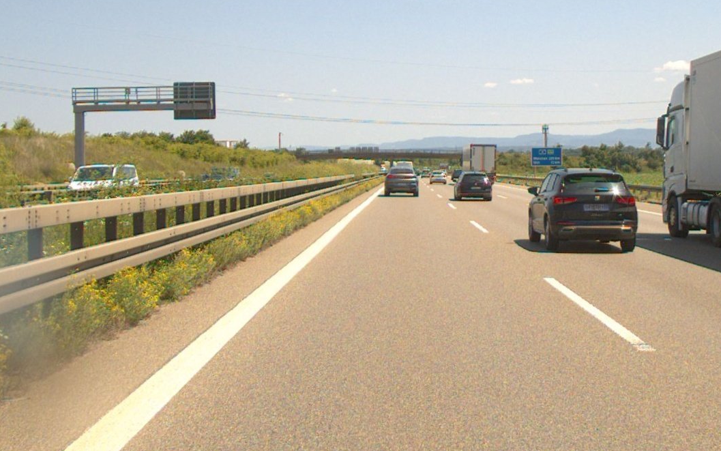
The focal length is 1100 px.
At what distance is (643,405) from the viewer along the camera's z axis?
7542 mm

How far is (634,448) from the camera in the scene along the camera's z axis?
20.7 feet

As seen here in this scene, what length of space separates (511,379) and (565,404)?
86 cm

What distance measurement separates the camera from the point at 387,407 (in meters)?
7.42

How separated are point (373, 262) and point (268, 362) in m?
10.3

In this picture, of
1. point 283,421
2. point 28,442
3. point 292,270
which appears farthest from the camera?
point 292,270

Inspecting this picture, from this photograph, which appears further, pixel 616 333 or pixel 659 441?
pixel 616 333

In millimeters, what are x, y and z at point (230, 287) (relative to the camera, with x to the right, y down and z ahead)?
(-1716, 783, 14800)

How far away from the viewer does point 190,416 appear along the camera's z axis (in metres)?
7.17

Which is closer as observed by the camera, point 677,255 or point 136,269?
point 136,269

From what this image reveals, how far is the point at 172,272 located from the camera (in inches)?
521

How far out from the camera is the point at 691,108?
25672mm

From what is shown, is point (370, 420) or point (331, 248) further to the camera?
point (331, 248)

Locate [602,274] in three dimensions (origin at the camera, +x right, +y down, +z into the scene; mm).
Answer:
(3809, 736, 17208)

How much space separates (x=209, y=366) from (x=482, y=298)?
5651mm

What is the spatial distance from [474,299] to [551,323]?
2.15m

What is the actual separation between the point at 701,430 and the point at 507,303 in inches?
259

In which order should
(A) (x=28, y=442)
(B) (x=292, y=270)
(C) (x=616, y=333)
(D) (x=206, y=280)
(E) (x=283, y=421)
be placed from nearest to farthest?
(A) (x=28, y=442), (E) (x=283, y=421), (C) (x=616, y=333), (D) (x=206, y=280), (B) (x=292, y=270)

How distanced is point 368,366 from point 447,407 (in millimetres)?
1616

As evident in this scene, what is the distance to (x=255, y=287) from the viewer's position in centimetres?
1486

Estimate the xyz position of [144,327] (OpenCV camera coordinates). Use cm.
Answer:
(-212, 95, 1109)

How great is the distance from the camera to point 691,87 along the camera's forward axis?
25.7 metres

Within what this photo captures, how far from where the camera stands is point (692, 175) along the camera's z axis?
25.4 m
